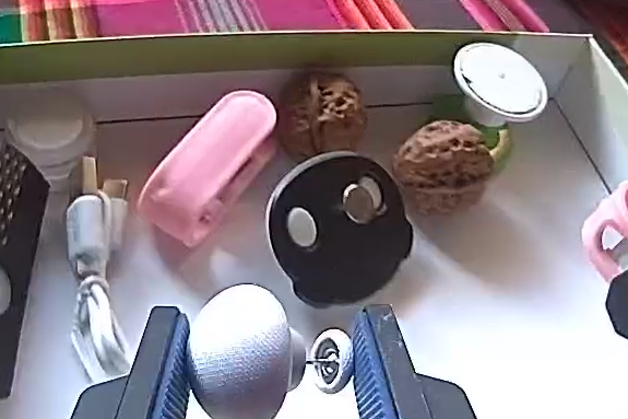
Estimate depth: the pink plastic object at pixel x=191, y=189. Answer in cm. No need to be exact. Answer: 18
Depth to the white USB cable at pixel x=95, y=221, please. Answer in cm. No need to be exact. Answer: 17
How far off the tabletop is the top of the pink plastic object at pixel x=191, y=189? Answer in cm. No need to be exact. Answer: 3
